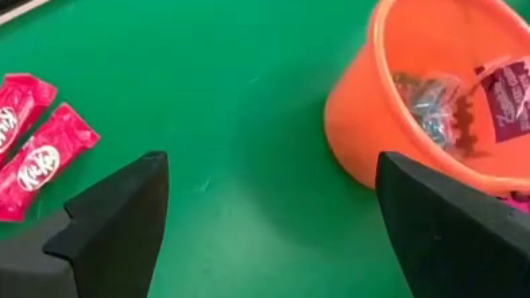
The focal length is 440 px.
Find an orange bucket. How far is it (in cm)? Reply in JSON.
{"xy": [447, 33], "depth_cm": 36.4}
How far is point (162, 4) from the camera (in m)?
0.408
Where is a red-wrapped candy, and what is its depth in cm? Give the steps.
Pixel: (64, 136)
Edge pixels: (19, 151), (49, 180)
Size in the image = √((49 - 19)² + (180 - 151)²) = 42 px
True size ≈ 3.0 cm
Distance = focal length · true size / size in the image = 440 · 3.0 / 42 = 31.4 cm
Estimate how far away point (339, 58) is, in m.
0.445
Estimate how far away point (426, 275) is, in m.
0.085
